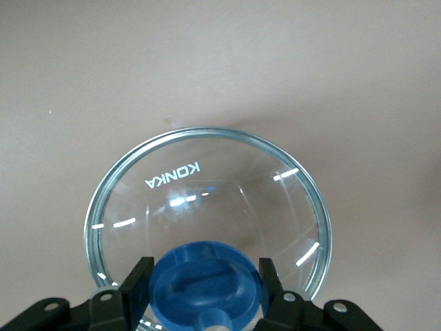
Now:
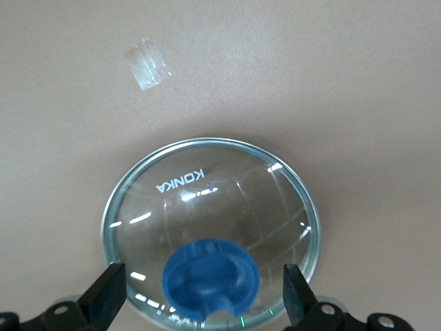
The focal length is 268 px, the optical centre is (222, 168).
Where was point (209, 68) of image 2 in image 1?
[207, 125]
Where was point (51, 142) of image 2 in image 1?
[116, 160]
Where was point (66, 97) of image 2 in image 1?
[126, 136]
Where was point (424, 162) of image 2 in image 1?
[330, 184]
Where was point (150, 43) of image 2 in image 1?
[175, 110]
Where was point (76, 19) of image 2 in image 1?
[135, 96]
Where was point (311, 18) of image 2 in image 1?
[266, 101]
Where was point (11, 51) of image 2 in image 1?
[98, 111]
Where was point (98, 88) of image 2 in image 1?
[144, 133]
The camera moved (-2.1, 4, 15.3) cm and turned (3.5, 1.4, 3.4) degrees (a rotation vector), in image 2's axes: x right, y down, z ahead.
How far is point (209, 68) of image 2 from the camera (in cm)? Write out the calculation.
In image 1: (207, 125)
Lens distortion: small
Without the rotation = (207, 125) rotated by (-3.5, -1.4, -3.4) degrees = (199, 143)
Disparity in y = 143 − 68 = 75 px
Pixels from centre = 143 − 168 = -25 px
Depth = (focal length × move down − pixels from centre × move ahead) ÷ disparity = (268 × 4 − (-25) × 15.3) ÷ 75 = (1072 − (-382.5)) ÷ 75 = 1454.5 ÷ 75 = 19.4 cm
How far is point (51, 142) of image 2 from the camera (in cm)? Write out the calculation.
In image 1: (116, 160)
Lens distortion: small
Without the rotation = (116, 160) rotated by (-3.5, -1.4, -3.4) degrees = (108, 183)
Disparity in x = 108 − 51 = 57 px
Pixels from centre = 108 − 222 = -114 px
Depth = (focal length × move right − pixels from centre × move ahead) ÷ disparity = (268 × (-2.1) − (-114) × 15.3) ÷ 57 = (-562.8 − (-1744.2)) ÷ 57 = 1181.4 ÷ 57 = 20.7 cm
